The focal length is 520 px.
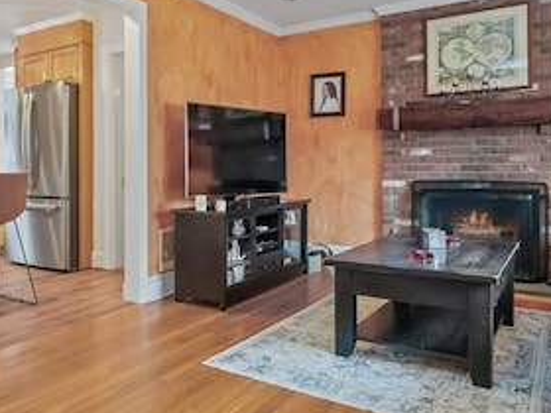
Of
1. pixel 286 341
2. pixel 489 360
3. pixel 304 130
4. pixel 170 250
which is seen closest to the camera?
pixel 489 360

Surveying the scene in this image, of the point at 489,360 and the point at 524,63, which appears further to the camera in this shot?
the point at 524,63

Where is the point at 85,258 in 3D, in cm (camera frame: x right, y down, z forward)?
(-191, 51, 494)

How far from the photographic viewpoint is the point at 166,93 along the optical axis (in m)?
3.88

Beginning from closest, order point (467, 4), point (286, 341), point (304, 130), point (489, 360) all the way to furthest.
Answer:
1. point (489, 360)
2. point (286, 341)
3. point (467, 4)
4. point (304, 130)

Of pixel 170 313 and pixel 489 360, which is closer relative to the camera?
pixel 489 360

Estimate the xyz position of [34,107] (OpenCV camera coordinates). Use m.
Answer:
(-2.47, -1.02, 4.86)

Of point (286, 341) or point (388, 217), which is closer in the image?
point (286, 341)

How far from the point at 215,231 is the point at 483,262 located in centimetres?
165

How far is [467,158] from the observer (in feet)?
16.0

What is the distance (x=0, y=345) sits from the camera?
8.82 ft

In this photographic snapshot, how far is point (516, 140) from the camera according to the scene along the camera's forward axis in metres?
4.73

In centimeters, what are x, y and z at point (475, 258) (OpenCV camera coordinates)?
(97, 25, 288)

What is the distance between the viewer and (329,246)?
549 cm

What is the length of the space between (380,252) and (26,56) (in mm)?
4422

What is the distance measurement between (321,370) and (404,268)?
62 cm

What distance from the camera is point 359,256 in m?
2.81

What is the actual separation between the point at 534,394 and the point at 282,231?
225 cm

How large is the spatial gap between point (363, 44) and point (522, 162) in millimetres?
1787

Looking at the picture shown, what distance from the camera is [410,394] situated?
2401mm

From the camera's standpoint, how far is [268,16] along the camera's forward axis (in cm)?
518

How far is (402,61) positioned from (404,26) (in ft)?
1.07

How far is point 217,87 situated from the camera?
4.55 metres
